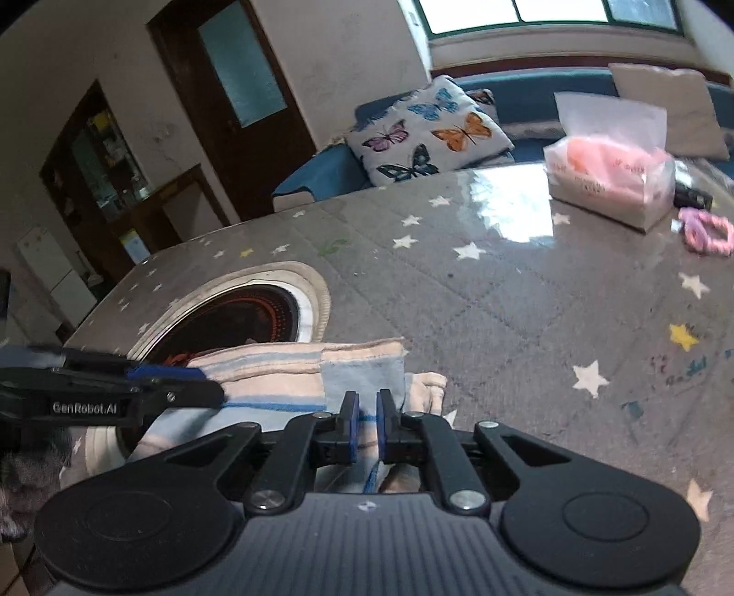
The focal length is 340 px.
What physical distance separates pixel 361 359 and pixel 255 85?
8.811 ft

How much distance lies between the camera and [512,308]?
0.221 metres

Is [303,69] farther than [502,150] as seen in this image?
Yes

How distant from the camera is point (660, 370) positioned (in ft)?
0.463

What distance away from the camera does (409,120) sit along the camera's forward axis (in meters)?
1.308

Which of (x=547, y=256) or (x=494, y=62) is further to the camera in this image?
(x=494, y=62)

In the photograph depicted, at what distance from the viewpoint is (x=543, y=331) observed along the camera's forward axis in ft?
0.645

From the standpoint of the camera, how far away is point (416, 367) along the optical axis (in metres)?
0.212

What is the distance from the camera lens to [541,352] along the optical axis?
186 mm

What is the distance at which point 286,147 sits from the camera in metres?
2.147

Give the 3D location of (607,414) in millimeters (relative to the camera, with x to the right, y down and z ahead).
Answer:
(124, 50, 141)

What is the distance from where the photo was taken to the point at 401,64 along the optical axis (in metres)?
1.478

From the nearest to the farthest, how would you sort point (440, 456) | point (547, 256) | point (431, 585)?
point (431, 585), point (440, 456), point (547, 256)

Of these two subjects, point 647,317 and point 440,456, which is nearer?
point 440,456

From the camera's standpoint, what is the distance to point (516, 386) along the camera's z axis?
177 mm

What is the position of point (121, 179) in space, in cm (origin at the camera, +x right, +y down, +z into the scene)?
(-245.5, -138.4, 258.1)

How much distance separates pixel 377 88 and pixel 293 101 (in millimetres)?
522

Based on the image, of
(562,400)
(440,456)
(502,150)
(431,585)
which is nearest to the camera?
(431,585)

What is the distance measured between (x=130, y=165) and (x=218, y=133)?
1371mm

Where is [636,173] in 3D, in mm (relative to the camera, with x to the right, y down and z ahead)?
(234, -126, 209)

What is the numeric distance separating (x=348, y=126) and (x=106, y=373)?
6.518ft

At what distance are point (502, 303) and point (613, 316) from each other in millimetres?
80

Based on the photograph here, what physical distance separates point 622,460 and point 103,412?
24.6 cm
